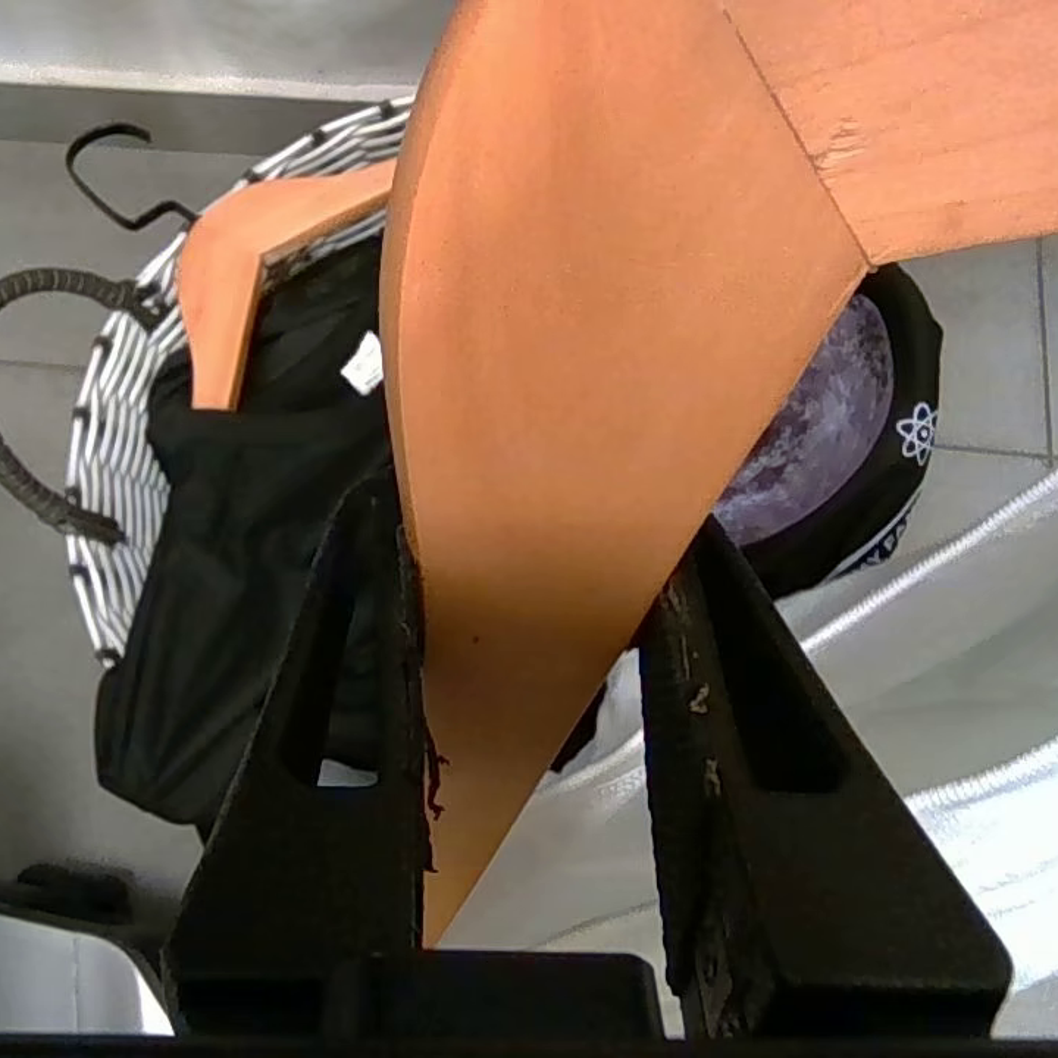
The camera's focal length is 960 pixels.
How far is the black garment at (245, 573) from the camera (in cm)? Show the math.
True size ≈ 25.7 cm
Edges: (201, 824), (298, 274)
Size in pixels = √((298 − 201)² + (824 − 274)²) = 558 px
Depth = focal length × true size / size in pixels = 960 × 25.7 / 558 = 44.2 cm
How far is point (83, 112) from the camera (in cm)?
87.3
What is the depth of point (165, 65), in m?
0.82
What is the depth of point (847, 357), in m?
0.36
